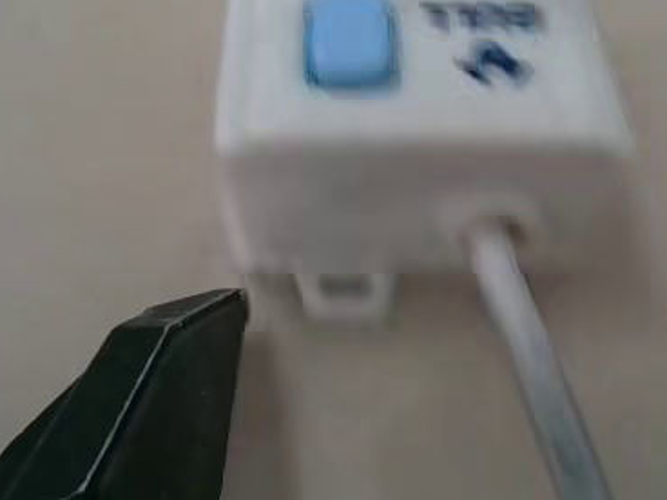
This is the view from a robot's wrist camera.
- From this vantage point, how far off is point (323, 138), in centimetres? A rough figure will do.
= 9
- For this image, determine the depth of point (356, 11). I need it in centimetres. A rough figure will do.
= 10
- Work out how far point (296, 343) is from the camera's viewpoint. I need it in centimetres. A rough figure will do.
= 11
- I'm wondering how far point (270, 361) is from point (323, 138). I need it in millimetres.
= 38
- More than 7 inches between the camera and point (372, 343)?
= No.
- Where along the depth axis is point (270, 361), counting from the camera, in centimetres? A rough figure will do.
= 11
